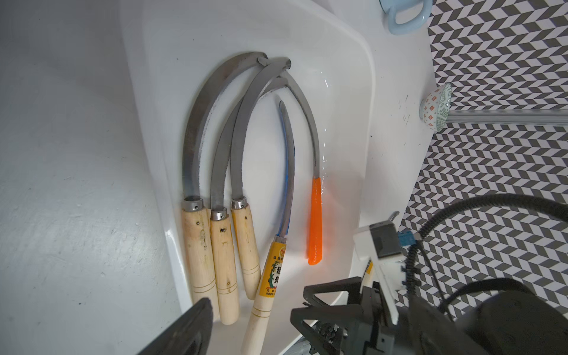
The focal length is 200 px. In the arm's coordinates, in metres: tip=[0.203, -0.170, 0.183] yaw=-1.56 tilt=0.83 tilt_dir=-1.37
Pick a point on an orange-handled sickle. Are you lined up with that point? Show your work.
Orange-handled sickle: pixel (315, 222)
Going straight down, the gripper lands at: (183, 206)
Offset right in the picture ≈ 0.187 m
Offset up in the picture ≈ -0.081 m
Picture right, in the arm's axes = (cos(yaw), sin(yaw)) = (cos(-1.56), sin(-1.56)) = (0.011, -1.000)
Picture up, in the arm's axes = (-sin(yaw), cos(yaw)) = (1.000, 0.011)
Move = offset right * picture right + offset up * picture up = 0.187 * (0.011, -1.000) + (-0.081) * (1.000, 0.011) = (-0.079, -0.188) m
New position = tip + move = (0.203, -0.170) + (-0.079, -0.188) = (0.124, -0.358) m
Length of the move = sqrt((-0.079)^2 + (-0.188)^2) = 0.204 m
Lined up (within 0.02 m)? 0.204 >= 0.02, so no
